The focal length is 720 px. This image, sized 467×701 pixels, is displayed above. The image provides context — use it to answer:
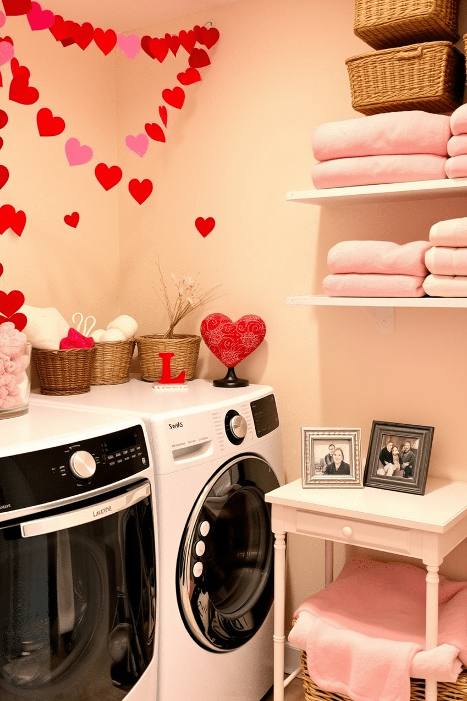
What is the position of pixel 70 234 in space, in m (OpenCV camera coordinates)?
(-0.63, -0.45, 2.80)

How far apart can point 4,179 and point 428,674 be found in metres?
1.83

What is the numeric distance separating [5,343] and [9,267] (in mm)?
646

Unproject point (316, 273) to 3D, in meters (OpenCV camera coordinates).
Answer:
(0.29, -0.27, 2.53)

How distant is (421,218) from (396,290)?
1.24ft

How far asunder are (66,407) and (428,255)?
1.15 metres

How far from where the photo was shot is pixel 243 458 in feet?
7.55

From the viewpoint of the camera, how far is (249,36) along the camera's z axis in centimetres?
260

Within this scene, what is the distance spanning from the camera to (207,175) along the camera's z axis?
277cm

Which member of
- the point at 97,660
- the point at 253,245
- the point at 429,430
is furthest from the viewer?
the point at 253,245

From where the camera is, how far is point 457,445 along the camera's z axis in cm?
228

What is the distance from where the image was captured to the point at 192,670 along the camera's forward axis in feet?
6.90

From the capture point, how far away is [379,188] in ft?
6.67

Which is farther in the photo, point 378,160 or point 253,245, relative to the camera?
point 253,245

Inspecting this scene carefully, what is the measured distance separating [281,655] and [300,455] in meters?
0.64

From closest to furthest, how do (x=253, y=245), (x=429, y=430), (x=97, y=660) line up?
1. (x=97, y=660)
2. (x=429, y=430)
3. (x=253, y=245)

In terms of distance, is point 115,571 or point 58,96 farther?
point 58,96

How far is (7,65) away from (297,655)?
2.32 meters

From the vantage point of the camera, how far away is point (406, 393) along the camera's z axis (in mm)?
2379

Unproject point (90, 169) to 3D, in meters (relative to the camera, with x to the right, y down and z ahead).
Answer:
(-0.57, -0.72, 2.86)

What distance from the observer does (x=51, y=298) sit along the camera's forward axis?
2.73m

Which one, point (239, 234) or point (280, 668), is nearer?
point (280, 668)

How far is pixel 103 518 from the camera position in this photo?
5.85 ft
